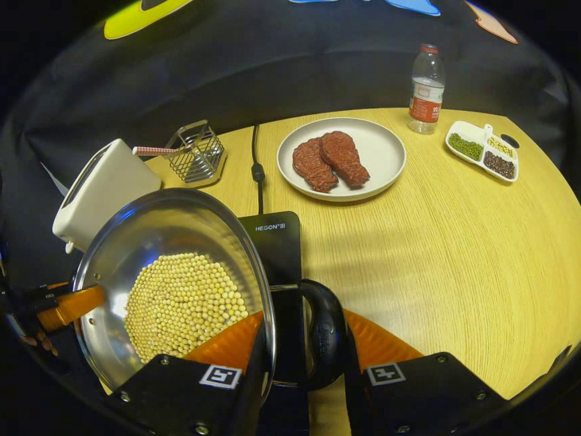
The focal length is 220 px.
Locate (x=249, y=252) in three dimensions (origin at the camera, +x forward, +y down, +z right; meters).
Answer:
(0.138, 0.026, -0.027)

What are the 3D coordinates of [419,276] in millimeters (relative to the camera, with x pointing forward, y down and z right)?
(212, 76, 150)

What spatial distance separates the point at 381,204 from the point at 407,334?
19.7cm

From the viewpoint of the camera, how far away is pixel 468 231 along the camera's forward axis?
21.9 cm

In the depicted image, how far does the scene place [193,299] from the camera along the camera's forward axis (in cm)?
19.1

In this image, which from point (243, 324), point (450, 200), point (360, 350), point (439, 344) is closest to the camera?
point (360, 350)

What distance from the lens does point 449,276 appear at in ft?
0.65

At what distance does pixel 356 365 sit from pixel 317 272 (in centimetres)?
18.2

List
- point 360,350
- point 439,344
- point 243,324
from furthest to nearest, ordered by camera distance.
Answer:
1. point 439,344
2. point 243,324
3. point 360,350

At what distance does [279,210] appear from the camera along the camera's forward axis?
0.32 m

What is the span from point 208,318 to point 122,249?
0.509ft

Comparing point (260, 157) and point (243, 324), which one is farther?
point (260, 157)

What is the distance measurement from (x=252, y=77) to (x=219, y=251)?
0.41 metres

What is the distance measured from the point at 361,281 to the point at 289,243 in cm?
10.1

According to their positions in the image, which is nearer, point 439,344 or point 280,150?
point 439,344

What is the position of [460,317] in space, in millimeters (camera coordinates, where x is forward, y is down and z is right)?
(164, 128, 194)

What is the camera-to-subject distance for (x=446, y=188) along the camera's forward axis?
0.872 ft

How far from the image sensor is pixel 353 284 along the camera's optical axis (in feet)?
0.76

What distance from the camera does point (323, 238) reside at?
0.904 feet

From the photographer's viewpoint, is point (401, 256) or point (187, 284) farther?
point (401, 256)

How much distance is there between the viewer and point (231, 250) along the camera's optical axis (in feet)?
0.62

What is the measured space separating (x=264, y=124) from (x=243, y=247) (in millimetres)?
441

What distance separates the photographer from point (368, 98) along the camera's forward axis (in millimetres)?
413
